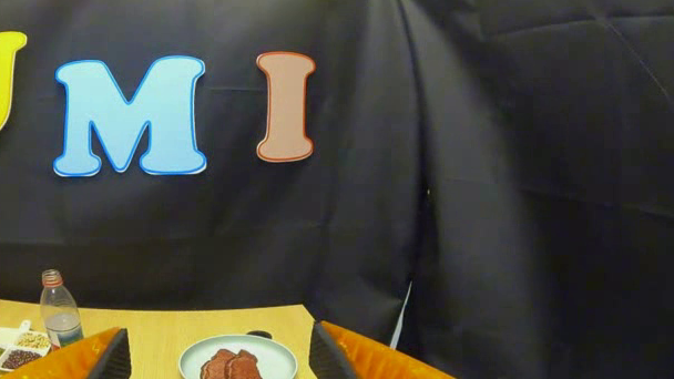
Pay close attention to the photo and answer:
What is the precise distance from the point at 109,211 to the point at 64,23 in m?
0.533

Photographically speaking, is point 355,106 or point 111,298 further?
point 355,106

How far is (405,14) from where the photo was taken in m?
0.936

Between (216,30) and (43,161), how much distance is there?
53.8cm

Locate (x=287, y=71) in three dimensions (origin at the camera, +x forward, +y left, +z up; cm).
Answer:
(81.0, 10.5, 32.0)

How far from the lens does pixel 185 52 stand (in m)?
0.703

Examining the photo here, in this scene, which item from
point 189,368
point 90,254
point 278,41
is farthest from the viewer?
point 278,41

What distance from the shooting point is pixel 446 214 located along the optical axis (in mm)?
864

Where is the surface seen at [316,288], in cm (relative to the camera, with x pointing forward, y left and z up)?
(89.9, 4.2, -29.1)

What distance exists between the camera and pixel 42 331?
18.60 inches

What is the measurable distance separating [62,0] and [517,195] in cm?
117.9

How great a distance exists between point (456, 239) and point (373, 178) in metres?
0.275

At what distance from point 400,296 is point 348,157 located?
457 millimetres

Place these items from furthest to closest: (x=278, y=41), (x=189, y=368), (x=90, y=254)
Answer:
(x=278, y=41)
(x=90, y=254)
(x=189, y=368)

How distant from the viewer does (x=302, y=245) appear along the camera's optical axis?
868mm

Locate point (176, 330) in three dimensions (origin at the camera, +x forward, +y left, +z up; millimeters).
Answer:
(623, 305, -337)

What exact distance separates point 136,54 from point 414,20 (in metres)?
0.762

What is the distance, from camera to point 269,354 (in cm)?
57.4

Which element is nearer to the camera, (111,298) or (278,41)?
(111,298)

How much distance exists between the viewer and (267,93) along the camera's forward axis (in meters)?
0.795

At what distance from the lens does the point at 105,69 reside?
62.2 cm

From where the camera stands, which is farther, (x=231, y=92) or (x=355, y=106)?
(x=355, y=106)

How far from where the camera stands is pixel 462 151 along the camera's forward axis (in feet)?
2.747
